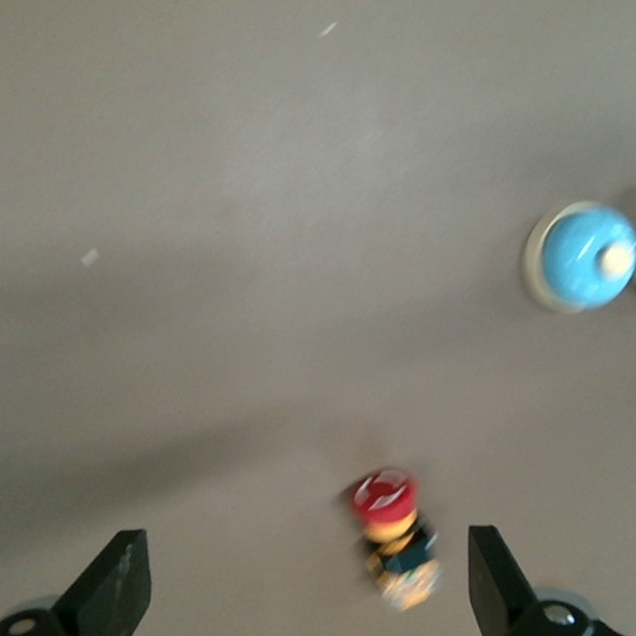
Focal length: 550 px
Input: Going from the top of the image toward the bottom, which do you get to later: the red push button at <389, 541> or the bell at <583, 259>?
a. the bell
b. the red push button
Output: b
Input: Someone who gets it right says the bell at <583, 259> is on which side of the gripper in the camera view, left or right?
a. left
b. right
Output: b
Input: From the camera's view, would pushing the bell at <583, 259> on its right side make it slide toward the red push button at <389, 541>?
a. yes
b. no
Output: a
